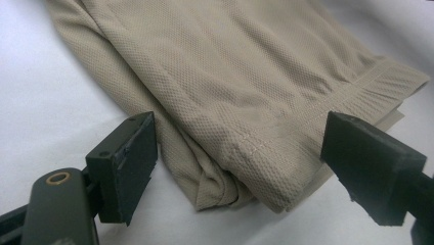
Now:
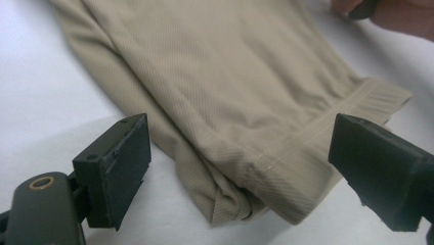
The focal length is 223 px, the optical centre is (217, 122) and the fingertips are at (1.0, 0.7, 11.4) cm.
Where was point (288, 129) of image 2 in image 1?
[280, 112]
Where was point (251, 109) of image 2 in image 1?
[240, 89]
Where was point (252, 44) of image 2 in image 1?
[245, 24]
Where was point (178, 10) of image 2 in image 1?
out of view
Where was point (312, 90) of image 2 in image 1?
[313, 72]
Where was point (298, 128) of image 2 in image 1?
[292, 112]
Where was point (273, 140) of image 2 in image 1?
[262, 122]
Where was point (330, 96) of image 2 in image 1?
[333, 79]
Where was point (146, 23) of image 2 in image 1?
[135, 7]
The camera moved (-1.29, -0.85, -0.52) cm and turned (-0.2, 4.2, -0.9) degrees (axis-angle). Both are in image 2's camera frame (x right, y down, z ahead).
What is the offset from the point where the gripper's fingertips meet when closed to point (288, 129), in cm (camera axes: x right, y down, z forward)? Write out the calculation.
Match in image 1: (280, 112)
Lens distortion: small
Corrected for the turn = (280, 112) rotated by (0.2, -4.2, 0.9) degrees = (263, 112)
Disparity in x = 263 - 288 = -25 px
Pixels from centre = 263 - 217 = 46 px
Depth = (focal length · move right - pixels from centre · move ahead) / disparity = (223 · (-1.29) - 46 · (-0.52)) / (-25) = (-287.67 - (-23.92)) / (-25) = -263.75 / (-25) = 10.6 cm
Right of the camera = (x - centre x) · depth / focal length = (288 - 217) · 10.6 / 223 = 3.4 cm
Down from the camera = (y - centre y) · depth / focal length = (129 - 122) · 10.6 / 223 = 0.3 cm
Offset = (right, down, depth) - fingertips = (3.4, 0.3, 10.6) - (1.0, 0.7, 11.4) = (2.4, -0.4, -0.8) cm
Is that point where the fingertips would close? maybe
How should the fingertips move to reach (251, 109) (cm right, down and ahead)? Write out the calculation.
Match in image 1: (240, 89)
Lens distortion: small
Corrected for the turn = (240, 89) rotated by (0.2, -4.2, 0.9) degrees = (224, 89)
Disparity in x = 224 - 251 = -27 px
Pixels from centre = 224 - 217 = 7 px
Depth = (focal length · move right - pixels from centre · move ahead) / disparity = (223 · (-1.29) - 7 · (-0.52)) / (-27) = (-287.67 - (-3.64)) / (-27) = -284.03 / (-27) = 10.5 cm
Right of the camera = (x - centre x) · depth / focal length = (251 - 217) · 10.5 / 223 = 1.6 cm
Down from the camera = (y - centre y) · depth / focal length = (109 - 122) · 10.5 / 223 = -0.6 cm
Offset = (right, down, depth) - fingertips = (1.6, -0.6, 10.5) - (1.0, 0.7, 11.4) = (0.6, -1.3, -0.9) cm
Is that point where the fingertips would close? maybe
